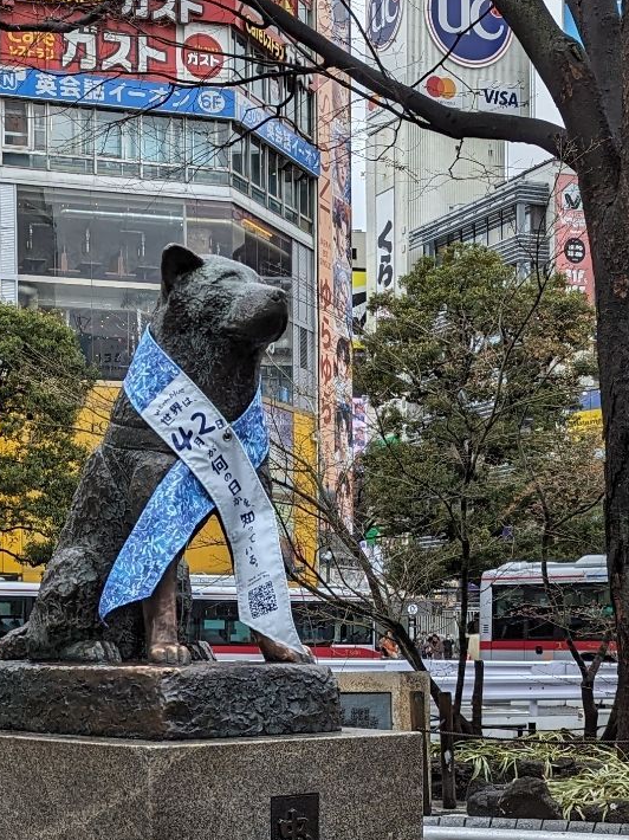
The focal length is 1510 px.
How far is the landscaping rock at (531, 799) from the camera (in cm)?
824.2
